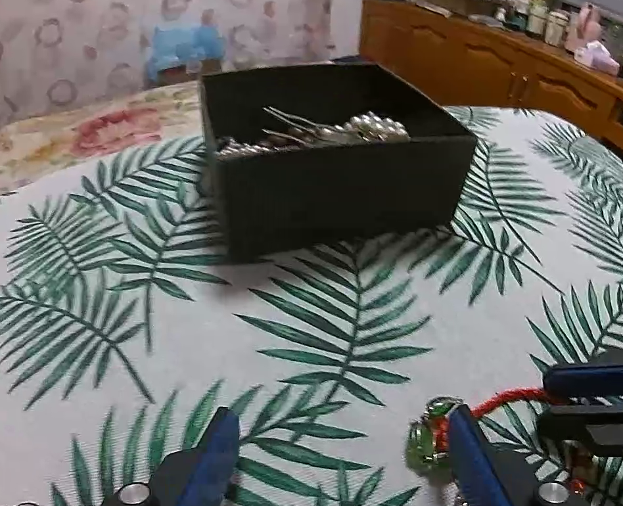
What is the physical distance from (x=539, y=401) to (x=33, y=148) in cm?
126.0

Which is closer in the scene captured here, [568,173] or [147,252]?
[147,252]

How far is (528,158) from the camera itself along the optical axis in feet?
0.993

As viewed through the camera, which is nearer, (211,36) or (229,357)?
(229,357)

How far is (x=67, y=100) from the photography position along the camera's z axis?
1.640 meters

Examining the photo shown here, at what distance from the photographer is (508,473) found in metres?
0.074

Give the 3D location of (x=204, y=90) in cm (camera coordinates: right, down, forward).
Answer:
(-6.4, -9.8, 22.2)

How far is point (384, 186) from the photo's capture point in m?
0.190

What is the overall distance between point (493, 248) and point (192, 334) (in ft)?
0.537

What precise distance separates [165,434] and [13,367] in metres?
0.089

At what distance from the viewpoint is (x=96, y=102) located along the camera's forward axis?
5.665ft

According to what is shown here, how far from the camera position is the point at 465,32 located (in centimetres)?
143.9

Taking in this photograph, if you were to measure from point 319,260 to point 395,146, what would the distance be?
2.58 inches

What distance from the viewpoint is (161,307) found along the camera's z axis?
0.173 meters

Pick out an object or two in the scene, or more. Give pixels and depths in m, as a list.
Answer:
- floral bedspread (81, 133): 1.003 m
- black box (344, 192): 0.185 m
- cluttered wooden sideboard (541, 73): 1.183 m

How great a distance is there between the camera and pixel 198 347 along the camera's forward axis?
15.8cm

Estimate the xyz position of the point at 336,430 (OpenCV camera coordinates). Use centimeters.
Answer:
(0.8, 6.2, 13.3)
